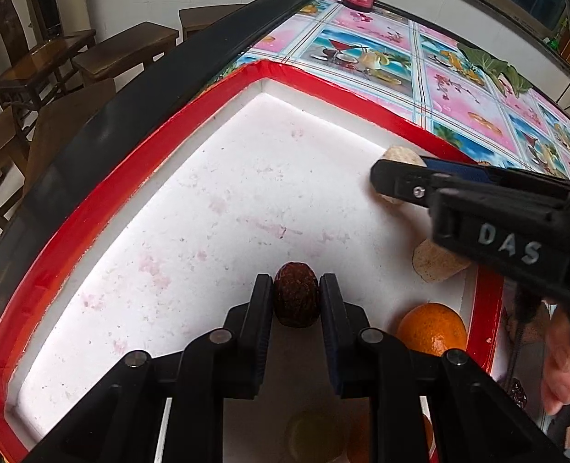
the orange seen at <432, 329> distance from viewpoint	103mm
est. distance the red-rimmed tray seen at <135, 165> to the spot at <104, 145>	63mm
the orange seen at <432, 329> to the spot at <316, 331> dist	53mm
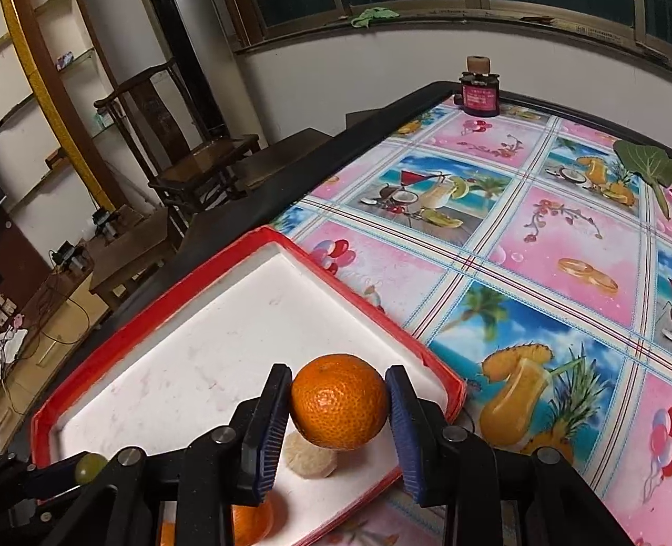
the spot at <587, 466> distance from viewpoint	111mm
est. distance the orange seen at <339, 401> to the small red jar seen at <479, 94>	453mm
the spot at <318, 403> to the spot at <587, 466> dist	155mm
